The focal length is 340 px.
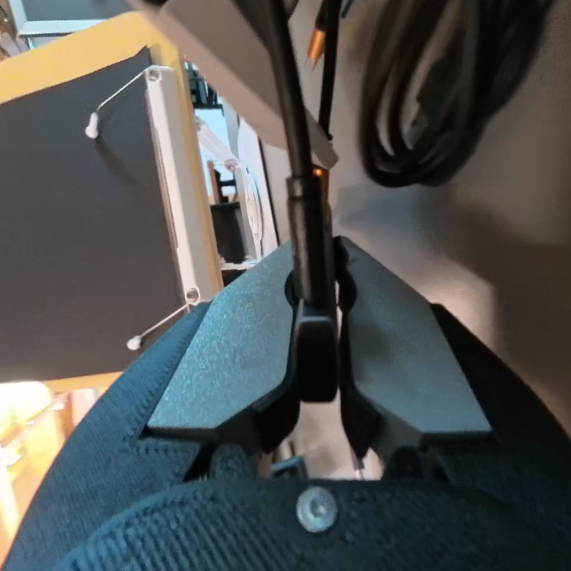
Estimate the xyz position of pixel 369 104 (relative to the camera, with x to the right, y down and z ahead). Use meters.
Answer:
(0.028, -0.059, 0.106)

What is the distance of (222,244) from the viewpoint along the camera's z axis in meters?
1.917

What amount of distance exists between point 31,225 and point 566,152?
448 mm

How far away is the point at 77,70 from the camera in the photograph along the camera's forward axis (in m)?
0.343

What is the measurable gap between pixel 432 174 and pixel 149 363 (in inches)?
3.70

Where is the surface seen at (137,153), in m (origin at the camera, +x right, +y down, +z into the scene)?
(-0.133, -0.123, 0.327)

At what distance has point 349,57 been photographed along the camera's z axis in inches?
5.75

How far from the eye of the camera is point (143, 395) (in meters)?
0.075

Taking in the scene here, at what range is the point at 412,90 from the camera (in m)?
0.109

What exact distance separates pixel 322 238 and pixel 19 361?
45.2 cm

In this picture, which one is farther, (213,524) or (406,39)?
(406,39)

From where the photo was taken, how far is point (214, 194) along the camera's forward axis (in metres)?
2.268

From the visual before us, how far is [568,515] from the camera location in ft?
0.164

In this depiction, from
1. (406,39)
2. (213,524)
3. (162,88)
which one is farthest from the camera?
(162,88)

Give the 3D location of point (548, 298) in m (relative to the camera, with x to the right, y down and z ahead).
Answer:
(0.064, 0.003, 0.076)

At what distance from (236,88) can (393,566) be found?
0.343ft

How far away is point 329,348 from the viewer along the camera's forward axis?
70 mm

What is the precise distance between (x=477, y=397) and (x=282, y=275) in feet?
0.202

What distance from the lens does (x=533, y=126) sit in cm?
7.1

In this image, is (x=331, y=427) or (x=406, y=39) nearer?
(x=406, y=39)

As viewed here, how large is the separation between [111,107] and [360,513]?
38.5 centimetres

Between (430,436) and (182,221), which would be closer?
(430,436)

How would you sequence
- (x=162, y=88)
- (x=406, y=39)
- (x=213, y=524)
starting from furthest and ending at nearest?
(x=162, y=88)
(x=406, y=39)
(x=213, y=524)
